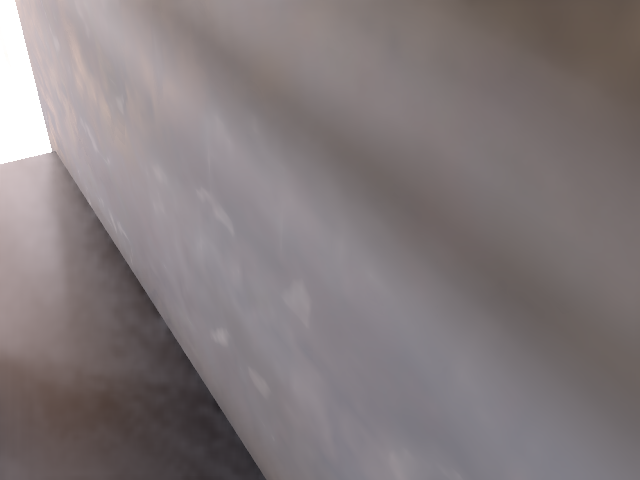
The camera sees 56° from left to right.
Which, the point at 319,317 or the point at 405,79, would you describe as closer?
the point at 405,79

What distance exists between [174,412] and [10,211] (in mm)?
262

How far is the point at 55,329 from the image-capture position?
16.50 inches

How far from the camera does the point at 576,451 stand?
0.133 meters

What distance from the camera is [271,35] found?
0.184 metres

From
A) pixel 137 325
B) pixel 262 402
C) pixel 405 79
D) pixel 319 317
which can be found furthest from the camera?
pixel 137 325

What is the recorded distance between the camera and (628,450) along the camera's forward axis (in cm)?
12.1

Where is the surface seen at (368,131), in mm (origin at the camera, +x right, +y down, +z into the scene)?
(13, -29, 159)

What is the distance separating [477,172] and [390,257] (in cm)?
4.5

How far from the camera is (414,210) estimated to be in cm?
15.3

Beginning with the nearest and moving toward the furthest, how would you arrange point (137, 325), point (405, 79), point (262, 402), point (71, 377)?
point (405, 79)
point (262, 402)
point (71, 377)
point (137, 325)

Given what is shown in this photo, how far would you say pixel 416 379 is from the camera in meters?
0.178

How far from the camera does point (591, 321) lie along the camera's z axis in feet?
0.388

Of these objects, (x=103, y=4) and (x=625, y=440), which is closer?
(x=625, y=440)

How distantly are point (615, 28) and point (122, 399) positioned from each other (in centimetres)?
35.7

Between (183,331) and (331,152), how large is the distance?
25.3 centimetres

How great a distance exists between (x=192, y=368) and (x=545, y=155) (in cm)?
33.0

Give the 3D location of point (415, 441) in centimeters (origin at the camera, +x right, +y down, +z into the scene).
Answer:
(3.0, 6.4, 19.0)

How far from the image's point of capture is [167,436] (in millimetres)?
361

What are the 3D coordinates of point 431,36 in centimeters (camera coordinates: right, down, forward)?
(2.4, -4.4, 12.9)

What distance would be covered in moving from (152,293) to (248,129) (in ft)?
0.823

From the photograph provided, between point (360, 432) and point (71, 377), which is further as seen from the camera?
point (71, 377)

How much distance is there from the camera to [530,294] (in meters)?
0.129
